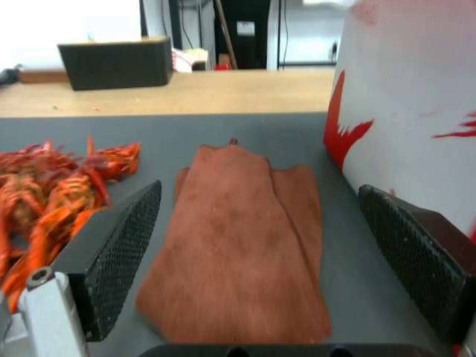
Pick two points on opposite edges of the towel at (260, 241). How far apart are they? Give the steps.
Actual span: about 14.3 cm
Edge pixels: (164, 241), (321, 242)
Span in pixels = sqrt((321 - 164)^2 + (242 - 241)^2) = 157 px
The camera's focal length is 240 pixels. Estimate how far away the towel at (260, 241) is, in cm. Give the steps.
Depth = focal length * actual span / span in pixels = 240 * 14.3 / 157 = 21.9 cm
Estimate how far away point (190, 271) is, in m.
0.192
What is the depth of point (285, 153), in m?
0.357
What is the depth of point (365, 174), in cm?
24.7
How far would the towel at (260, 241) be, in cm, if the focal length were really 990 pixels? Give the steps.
Depth = focal length * actual span / span in pixels = 990 * 14.3 / 157 = 90.2 cm
